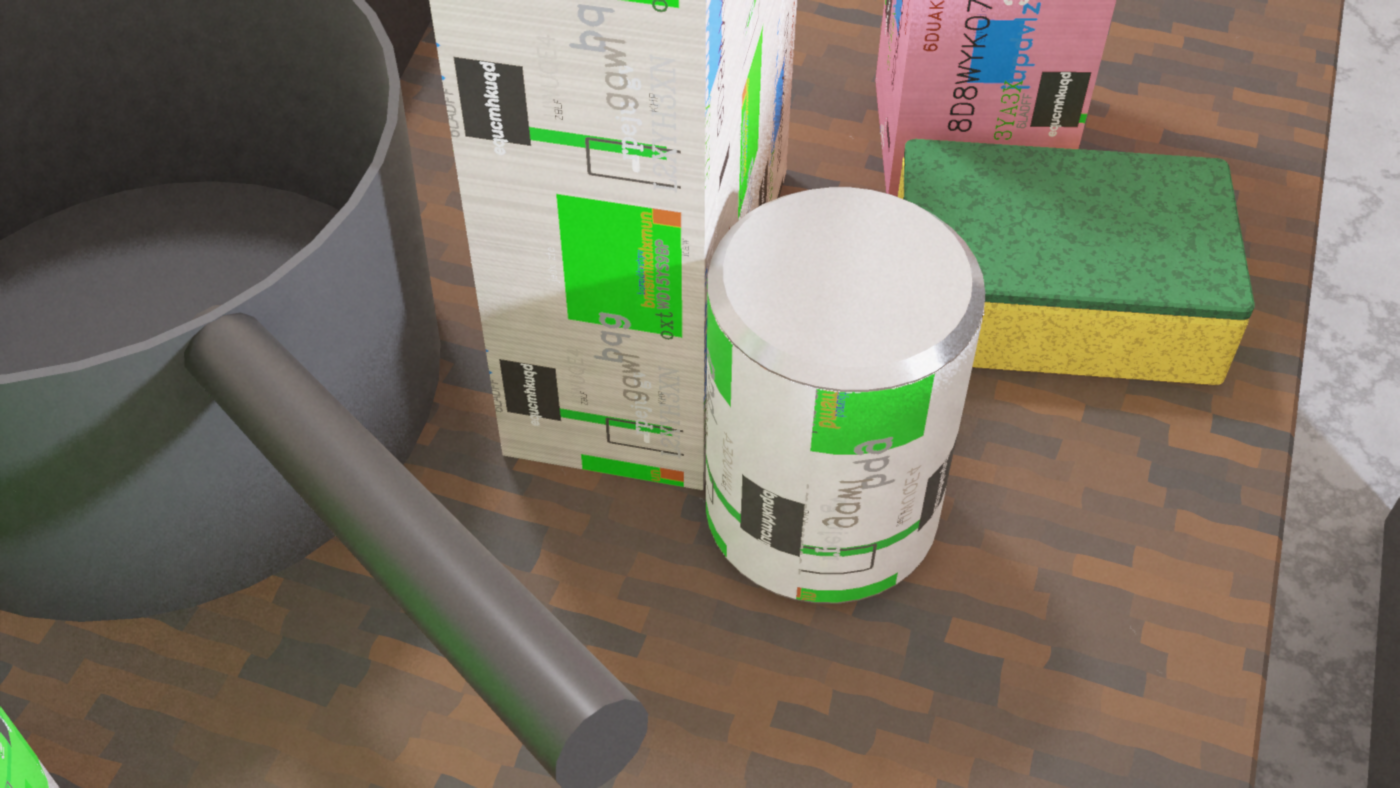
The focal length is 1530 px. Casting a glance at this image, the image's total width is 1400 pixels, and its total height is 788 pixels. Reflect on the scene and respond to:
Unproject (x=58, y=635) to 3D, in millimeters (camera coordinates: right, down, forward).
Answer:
(-193, 73, 462)

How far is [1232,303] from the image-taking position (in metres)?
0.496

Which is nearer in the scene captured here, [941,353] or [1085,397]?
[941,353]

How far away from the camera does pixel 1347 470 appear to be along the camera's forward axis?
4.962ft

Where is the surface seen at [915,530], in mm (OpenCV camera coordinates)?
(63, 40, 451)

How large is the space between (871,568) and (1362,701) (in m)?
1.067

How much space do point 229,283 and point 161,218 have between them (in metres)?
0.046

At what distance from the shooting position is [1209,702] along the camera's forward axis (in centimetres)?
44.9

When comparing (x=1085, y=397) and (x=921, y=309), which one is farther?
(x=1085, y=397)

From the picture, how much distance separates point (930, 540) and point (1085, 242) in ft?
0.392

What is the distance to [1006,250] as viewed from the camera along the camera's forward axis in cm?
51.1

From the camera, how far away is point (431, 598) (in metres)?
0.314

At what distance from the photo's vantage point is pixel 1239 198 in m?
0.584

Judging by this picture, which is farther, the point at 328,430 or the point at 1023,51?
the point at 1023,51

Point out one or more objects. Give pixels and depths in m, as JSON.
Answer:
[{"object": "sponge", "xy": [1094, 256], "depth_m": 0.509}]

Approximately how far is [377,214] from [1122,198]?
25.5 centimetres

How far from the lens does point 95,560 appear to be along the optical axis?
1.441 ft

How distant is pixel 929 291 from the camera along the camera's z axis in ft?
1.320
